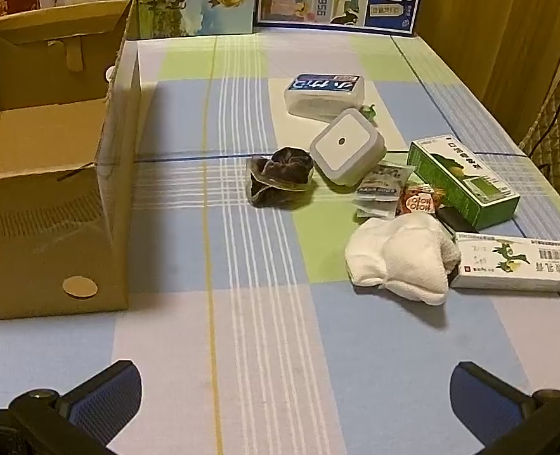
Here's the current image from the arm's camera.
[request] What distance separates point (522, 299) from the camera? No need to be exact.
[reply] Approx. 14 in.
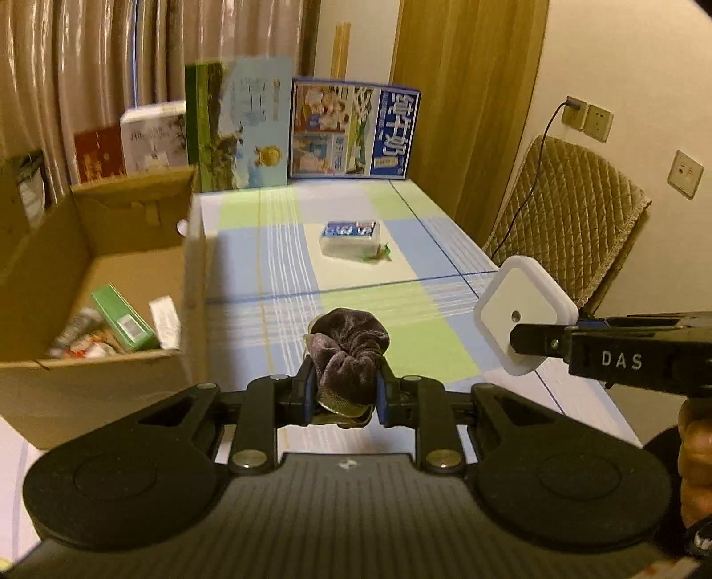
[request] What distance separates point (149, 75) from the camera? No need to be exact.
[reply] Approx. 41 in.
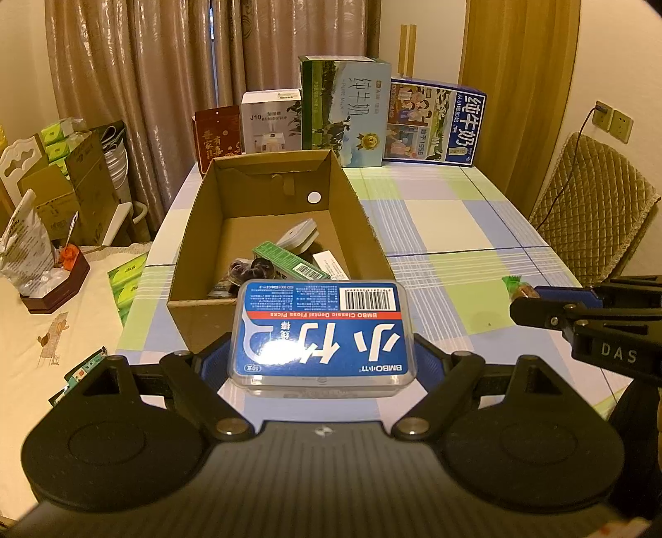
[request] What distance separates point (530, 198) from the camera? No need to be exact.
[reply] Approx. 41 in.
